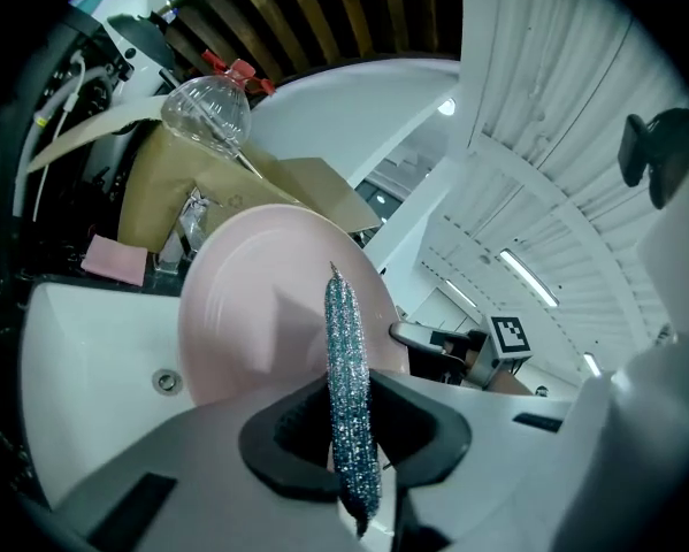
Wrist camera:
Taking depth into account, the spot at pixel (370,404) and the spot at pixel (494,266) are 3.865 meters apart.
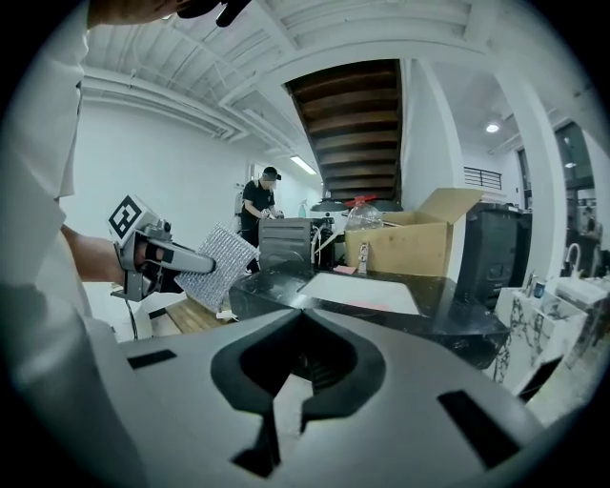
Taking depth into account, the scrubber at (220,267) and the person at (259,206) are 1.467 meters apart.
